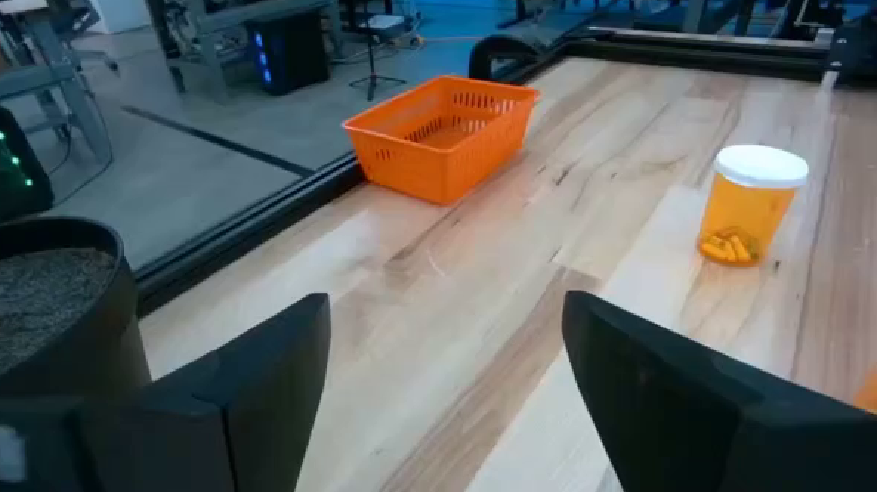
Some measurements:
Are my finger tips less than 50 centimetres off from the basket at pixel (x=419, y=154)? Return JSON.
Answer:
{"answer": true}
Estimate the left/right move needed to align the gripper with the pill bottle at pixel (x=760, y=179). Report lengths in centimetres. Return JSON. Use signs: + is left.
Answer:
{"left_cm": -19}
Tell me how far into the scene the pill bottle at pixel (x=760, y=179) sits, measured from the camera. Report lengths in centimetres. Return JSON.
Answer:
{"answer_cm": 27}
